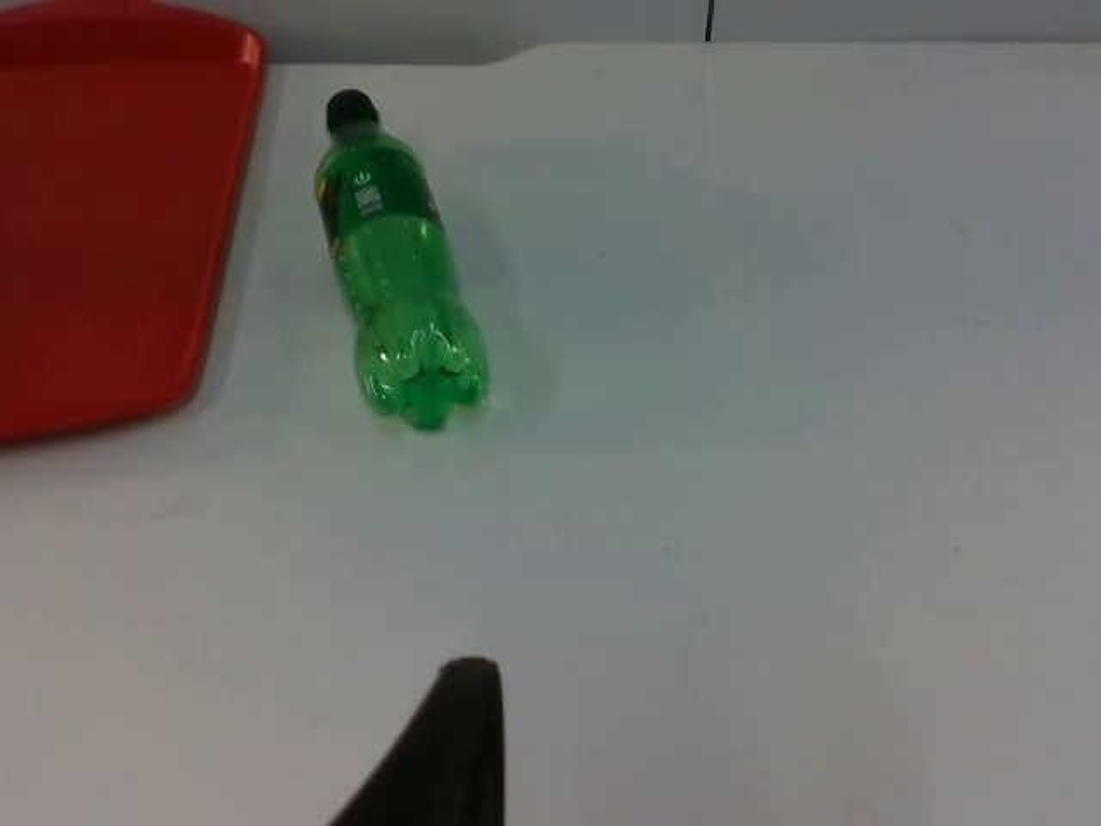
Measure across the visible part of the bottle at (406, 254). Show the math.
True size ~ 5.6 cm
Edges: (337, 272), (447, 245)
Size in the image = sqrt((447 - 337)**2 + (272 - 245)**2) = 113 px
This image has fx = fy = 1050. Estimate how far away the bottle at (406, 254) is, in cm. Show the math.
Depth = focal length * true size / size in the image = 1050 * 5.6 / 113 = 52.0 cm
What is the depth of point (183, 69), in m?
0.70
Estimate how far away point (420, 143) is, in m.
0.65
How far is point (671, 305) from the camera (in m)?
0.56
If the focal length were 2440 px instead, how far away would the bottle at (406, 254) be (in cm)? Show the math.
Depth = focal length * true size / size in the image = 2440 * 5.6 / 113 = 120.9 cm
